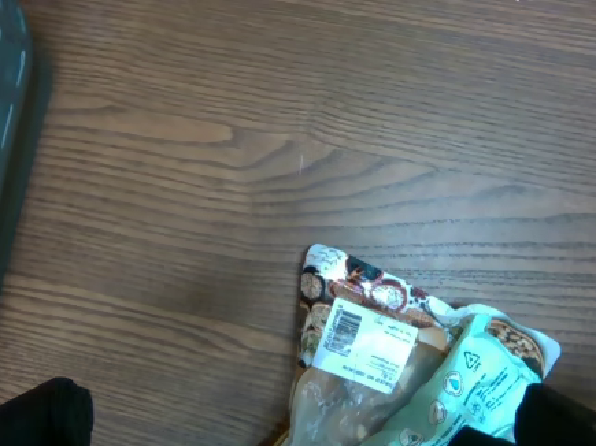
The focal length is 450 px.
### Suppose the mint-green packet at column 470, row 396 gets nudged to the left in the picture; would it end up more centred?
Yes.

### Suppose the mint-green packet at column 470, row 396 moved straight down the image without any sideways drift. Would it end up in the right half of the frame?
Yes.

